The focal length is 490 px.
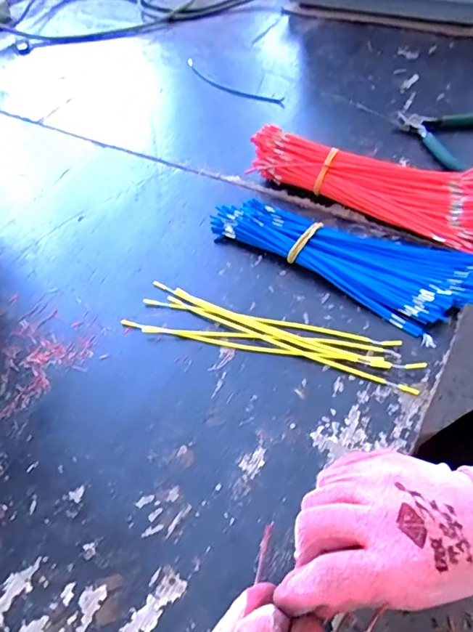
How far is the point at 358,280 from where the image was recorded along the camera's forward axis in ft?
1.42

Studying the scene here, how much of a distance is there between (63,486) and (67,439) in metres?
0.04

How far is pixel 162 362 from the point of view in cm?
41.9

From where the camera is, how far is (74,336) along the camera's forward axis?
0.44 meters

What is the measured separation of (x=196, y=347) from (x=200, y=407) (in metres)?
0.06

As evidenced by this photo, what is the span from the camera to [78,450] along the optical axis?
376 millimetres

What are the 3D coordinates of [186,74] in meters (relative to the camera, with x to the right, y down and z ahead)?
(-0.073, -0.357, 0.726)

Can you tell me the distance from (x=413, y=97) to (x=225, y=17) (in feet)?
1.30

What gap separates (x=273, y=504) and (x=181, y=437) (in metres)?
0.09

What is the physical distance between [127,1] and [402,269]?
811mm

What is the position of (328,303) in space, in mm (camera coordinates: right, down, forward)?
(82, -11, 438)

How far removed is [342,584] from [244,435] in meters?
0.16

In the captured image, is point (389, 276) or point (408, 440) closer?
point (408, 440)

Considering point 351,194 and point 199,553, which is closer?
point 199,553

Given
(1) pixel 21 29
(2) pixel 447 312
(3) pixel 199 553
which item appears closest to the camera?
(3) pixel 199 553

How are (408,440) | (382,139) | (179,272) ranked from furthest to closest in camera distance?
(382,139) → (179,272) → (408,440)

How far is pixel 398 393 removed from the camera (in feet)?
1.23

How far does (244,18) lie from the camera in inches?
33.26

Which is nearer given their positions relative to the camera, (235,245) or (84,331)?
(84,331)

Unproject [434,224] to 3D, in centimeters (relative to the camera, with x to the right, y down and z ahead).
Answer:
(18.7, -8.6, 46.2)

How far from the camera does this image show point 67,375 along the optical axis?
420mm

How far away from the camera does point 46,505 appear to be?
352 millimetres

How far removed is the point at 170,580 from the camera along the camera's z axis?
1.022ft
